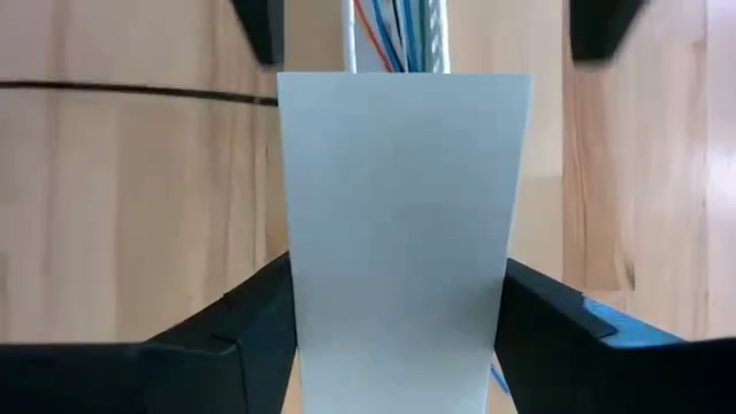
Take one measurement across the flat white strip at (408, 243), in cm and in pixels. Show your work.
Actual span: about 4.8 cm
Edges: (290, 243), (507, 243)
Span in the image = 507 - 290 = 217 px
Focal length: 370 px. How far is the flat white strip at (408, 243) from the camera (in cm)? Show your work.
Distance from the camera = focal length * actual span / span in the image = 370 * 4.8 / 217 = 8.2 cm
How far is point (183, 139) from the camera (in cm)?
20.9
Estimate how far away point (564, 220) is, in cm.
21.7
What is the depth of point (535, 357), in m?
0.07
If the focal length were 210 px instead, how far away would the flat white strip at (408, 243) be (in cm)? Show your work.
Distance from the camera = focal length * actual span / span in the image = 210 * 4.8 / 217 = 4.6 cm
